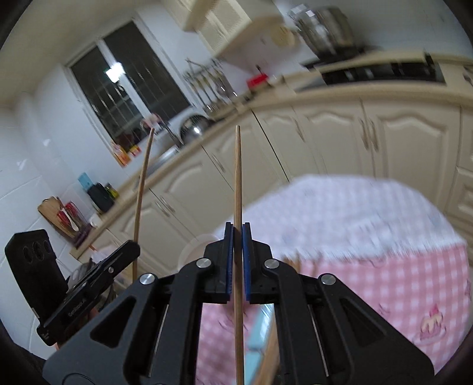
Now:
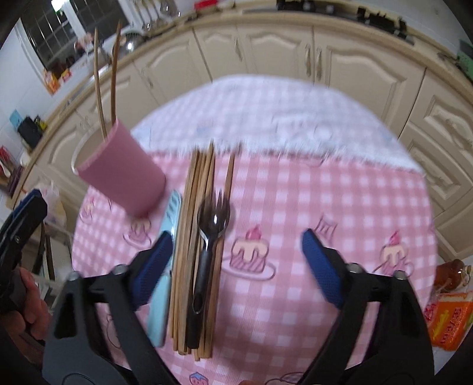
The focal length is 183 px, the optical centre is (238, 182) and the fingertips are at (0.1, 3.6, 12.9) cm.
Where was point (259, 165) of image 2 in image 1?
[336, 271]
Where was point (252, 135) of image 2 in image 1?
[329, 245]
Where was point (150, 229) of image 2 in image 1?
[245, 320]
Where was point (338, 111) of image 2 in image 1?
[396, 205]
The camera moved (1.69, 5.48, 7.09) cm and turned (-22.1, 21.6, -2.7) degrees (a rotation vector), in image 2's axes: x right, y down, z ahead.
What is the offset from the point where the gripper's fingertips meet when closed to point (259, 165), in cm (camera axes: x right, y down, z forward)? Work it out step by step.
In image 1: (336, 271)
Lens distortion: too large to triangulate
Depth by eye: about 21.6 cm
Right of the camera = (x - centre x) * depth / focal length = (259 - 238) * 21.6 / 183 = 2.5 cm
Down from the camera = (y - centre y) * depth / focal length = (165 - 182) * 21.6 / 183 = -2.0 cm
From the fingertips = (right, down, depth) - fingertips = (2.5, -2.0, 21.6) - (0.1, 3.6, 12.9) = (2.4, -5.6, 8.7) cm
Between the fingers? no
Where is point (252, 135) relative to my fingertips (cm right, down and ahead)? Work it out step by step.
In image 1: (329, 245)
Lens distortion: too large to triangulate
Depth by eye: about 23.9 cm
Right of the camera = (x - centre x) * depth / focal length = (252 - 238) * 23.9 / 183 = 1.8 cm
Down from the camera = (y - centre y) * depth / focal length = (135 - 182) * 23.9 / 183 = -6.1 cm
From the fingertips = (right, down, depth) - fingertips = (1.8, -6.1, 23.9) - (0.1, 3.6, 12.9) = (1.7, -9.7, 11.0) cm
Between the fingers? no
